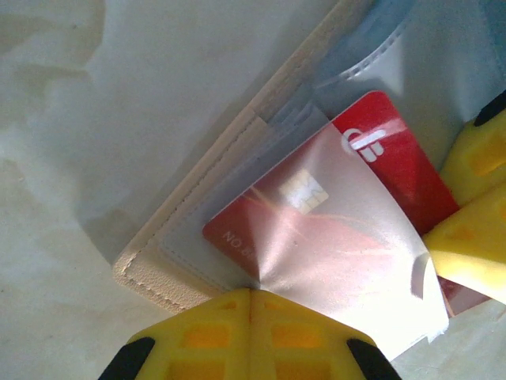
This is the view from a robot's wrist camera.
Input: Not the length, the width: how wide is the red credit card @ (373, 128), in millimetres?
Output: Approx. 13 millimetres
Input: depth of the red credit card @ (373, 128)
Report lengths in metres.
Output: Approx. 0.079 metres
